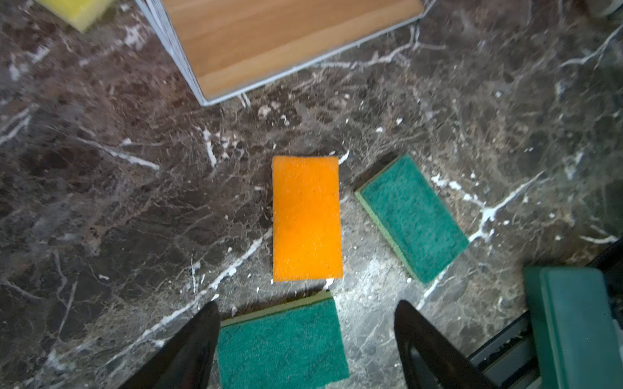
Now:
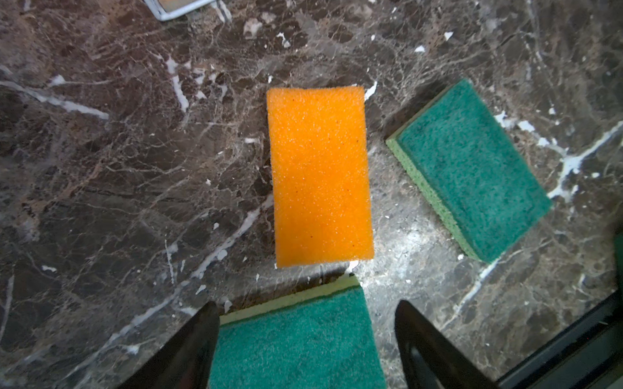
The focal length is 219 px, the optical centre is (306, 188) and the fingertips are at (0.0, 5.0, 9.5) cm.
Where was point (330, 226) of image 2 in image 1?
[312, 252]
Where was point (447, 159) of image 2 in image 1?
[395, 208]
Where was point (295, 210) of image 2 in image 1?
[288, 240]
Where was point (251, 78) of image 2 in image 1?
[261, 145]
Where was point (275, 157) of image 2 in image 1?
[276, 202]
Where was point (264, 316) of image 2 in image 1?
[262, 317]
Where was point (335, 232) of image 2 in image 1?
[315, 257]
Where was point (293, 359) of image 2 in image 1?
[281, 352]
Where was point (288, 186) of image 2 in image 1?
[284, 223]
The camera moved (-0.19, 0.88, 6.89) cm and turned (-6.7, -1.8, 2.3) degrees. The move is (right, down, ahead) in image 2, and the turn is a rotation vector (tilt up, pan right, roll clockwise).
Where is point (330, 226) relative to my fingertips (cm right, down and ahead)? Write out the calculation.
In image 1: (312, 252)
Lens distortion: small
Corrected for the turn = (312, 252) rotated by (6.7, 1.8, -2.3) degrees = (321, 225)
Shift in x = 321 - 330 = -9 px, too small to triangulate
Estimated depth ≈ 15.6 cm
Right of the camera ≈ 1.7 cm
Down from the camera ≈ 2.5 cm
From the fingertips = (right, down, depth) - fingertips = (1.7, 2.5, 15.6) - (0.0, 5.0, 9.5) = (1.7, -2.5, 6.1) cm
Between the fingers? no
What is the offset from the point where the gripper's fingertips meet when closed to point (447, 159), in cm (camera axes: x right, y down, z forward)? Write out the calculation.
In image 1: (395, 208)
Lens distortion: small
Corrected for the turn = (395, 208) rotated by (6.7, 1.8, -2.3) degrees = (403, 179)
Shift in x = 403 - 447 = -44 px
Pixels from centre = 403 - 306 = 97 px
Depth = (focal length · move right - pixels from centre · move ahead) / shift = (219 · (-0.19) - 97 · 6.89) / (-44) = (-41.61 - 668.33) / (-44) = -709.94 / (-44) = 16.1 cm
Right of the camera ≈ 10.5 cm
Down from the camera ≈ -2.0 cm
From the fingertips = (right, down, depth) - fingertips = (10.5, -2.0, 16.1) - (0.0, 5.0, 9.5) = (10.5, -7.0, 6.6) cm
Between the fingers? no
